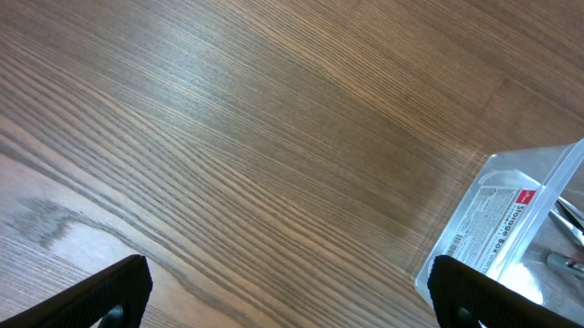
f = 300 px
From the viewpoint of this photo, the spot at (109, 132) is 26.9 cm away.
Comparing the spot at (150, 225) with the spot at (503, 276), the object at greater depth is the spot at (150, 225).
As the crow flies, the spot at (158, 43) to the spot at (109, 132) is 9.4 cm.
In this image, the depth of the spot at (388, 58) is roughly 28.9 cm.
The distance from the camera to the spot at (158, 43) comes out to 27.1 cm.
